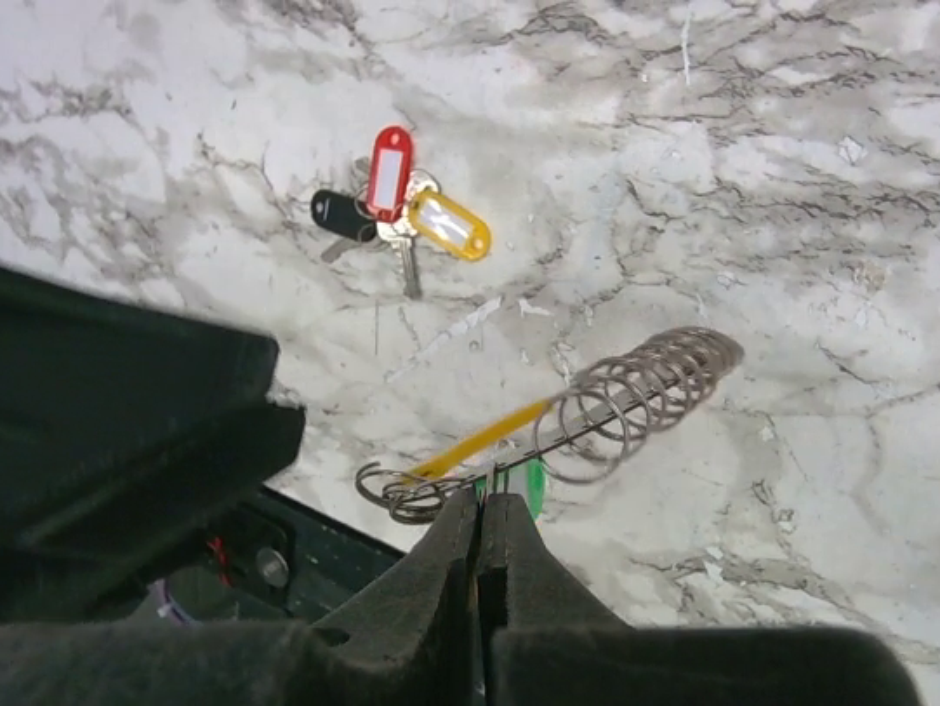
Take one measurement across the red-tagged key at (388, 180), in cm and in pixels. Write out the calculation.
Real span ≈ 4.8 cm
Endpoints: (382, 221), (396, 127)
Apparent span = √((396 − 382)² + (221 − 127)²) = 95 px
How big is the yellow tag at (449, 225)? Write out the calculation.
Real span ≈ 4.9 cm
Endpoints: (411, 200), (488, 251)
Apparent span = √((488 − 411)² + (251 − 200)²) = 92 px
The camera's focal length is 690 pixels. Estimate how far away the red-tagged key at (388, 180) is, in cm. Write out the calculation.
Distance from the camera = focal length × real span ÷ apparent span = 690 × 4.8 ÷ 95 = 34.9 cm
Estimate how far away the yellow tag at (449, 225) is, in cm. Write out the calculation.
Distance from the camera = focal length × real span ÷ apparent span = 690 × 4.9 ÷ 92 = 36.8 cm
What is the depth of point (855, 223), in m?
0.275
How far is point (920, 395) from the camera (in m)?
0.282
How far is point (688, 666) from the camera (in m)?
0.033
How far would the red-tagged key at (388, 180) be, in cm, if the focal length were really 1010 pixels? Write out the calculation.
Distance from the camera = focal length × real span ÷ apparent span = 1010 × 4.8 ÷ 95 = 51.0 cm
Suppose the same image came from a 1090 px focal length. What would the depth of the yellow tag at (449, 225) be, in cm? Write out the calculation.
Distance from the camera = focal length × real span ÷ apparent span = 1090 × 4.9 ÷ 92 = 58.1 cm
